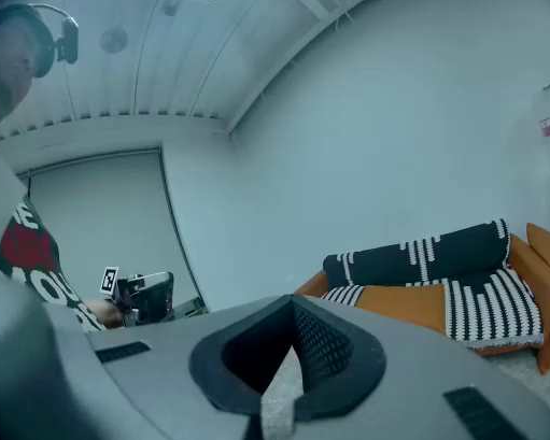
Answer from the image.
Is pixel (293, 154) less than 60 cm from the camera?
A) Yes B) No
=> B
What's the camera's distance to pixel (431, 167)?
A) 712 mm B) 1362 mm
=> A
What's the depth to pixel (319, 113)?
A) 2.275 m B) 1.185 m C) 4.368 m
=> B
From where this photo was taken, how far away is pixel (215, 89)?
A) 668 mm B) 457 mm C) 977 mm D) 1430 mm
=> D
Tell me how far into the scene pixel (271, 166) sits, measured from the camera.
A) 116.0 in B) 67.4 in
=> B
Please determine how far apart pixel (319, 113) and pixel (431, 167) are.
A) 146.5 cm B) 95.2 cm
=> B
